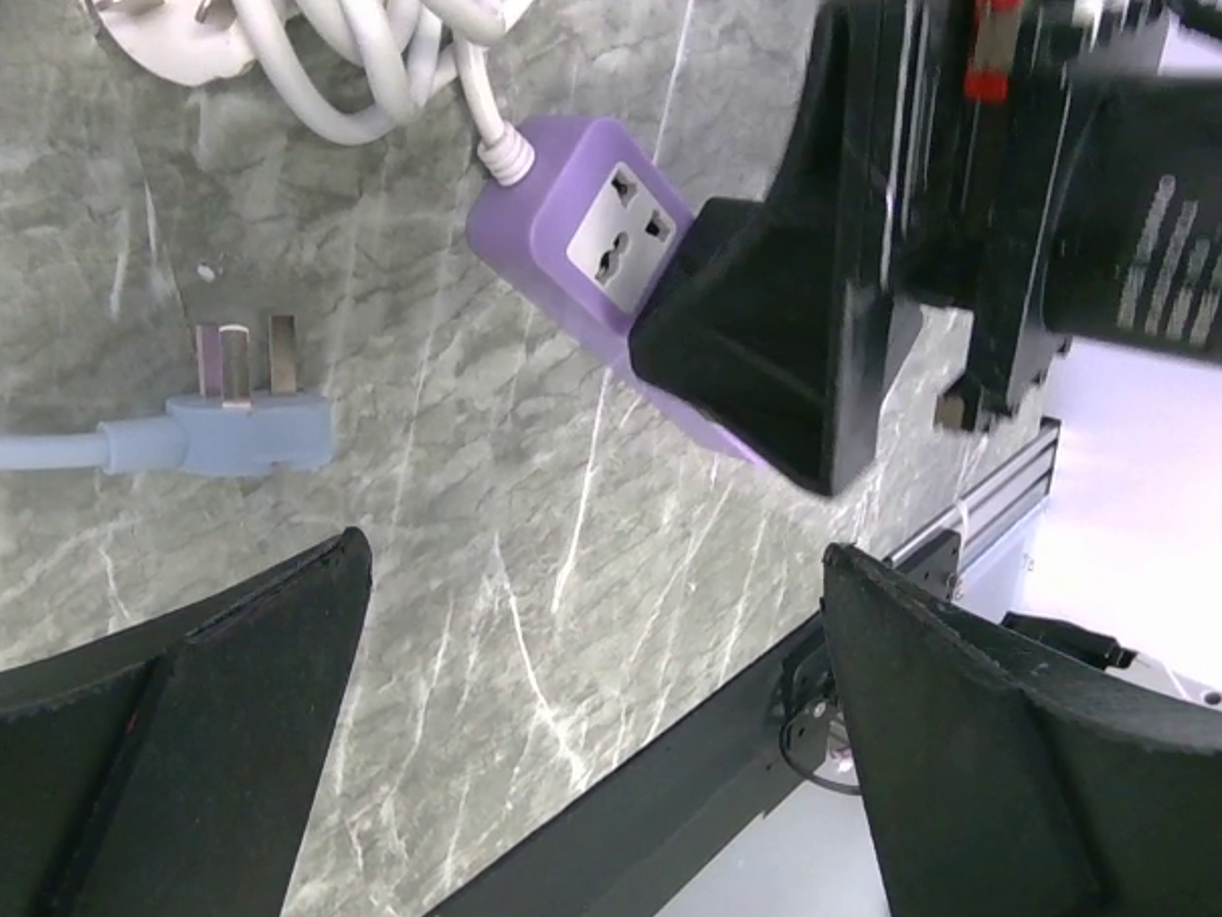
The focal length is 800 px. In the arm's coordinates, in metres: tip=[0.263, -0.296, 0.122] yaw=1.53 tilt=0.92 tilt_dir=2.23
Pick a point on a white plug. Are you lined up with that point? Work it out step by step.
White plug: at (170, 21)
Where the gripper would land if it went straight down: (327, 426)
Offset right in the picture: about -0.027 m
Offset up in the picture: about 0.098 m
Picture right, in the arm's axes = (cos(yaw), sin(yaw)) = (cos(1.53), sin(1.53)) = (0.041, 0.999)
Picture up, in the arm's axes = (-sin(yaw), cos(yaw)) = (-0.999, 0.041)
Move = offset right * picture right + offset up * picture up = -0.027 * (0.041, 0.999) + 0.098 * (-0.999, 0.041) = (-0.099, -0.023) m
New position = tip + move = (0.263, -0.296) + (-0.099, -0.023) = (0.164, -0.319) m
Distance to move = sqrt((-0.099)^2 + (-0.023)^2) = 0.102 m
Lined up (within 0.02 m)? 0.102 >= 0.02, so no
